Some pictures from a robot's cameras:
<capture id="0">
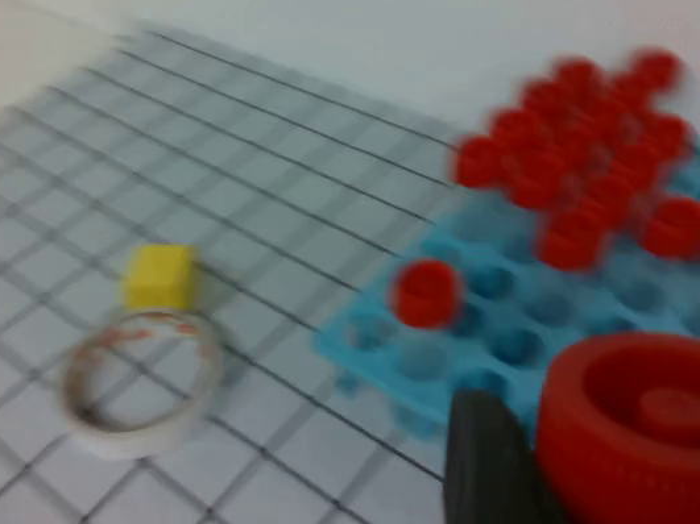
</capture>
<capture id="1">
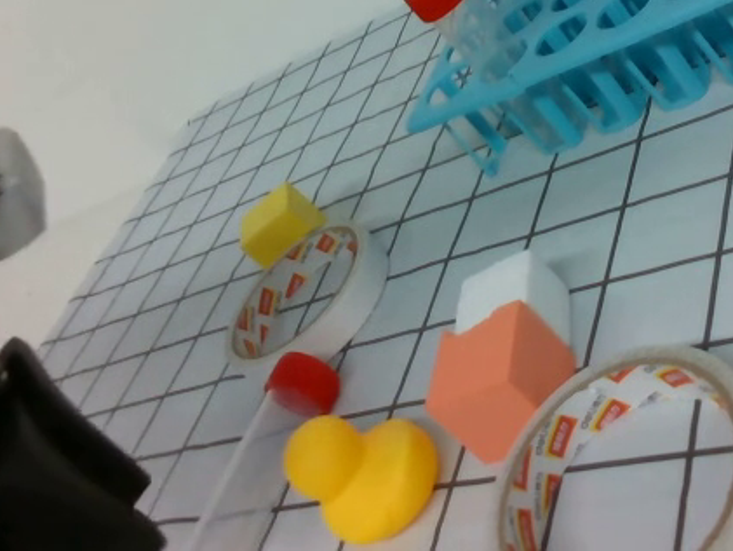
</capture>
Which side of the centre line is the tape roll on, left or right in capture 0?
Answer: Left
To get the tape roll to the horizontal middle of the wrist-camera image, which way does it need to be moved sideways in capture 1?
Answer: Left
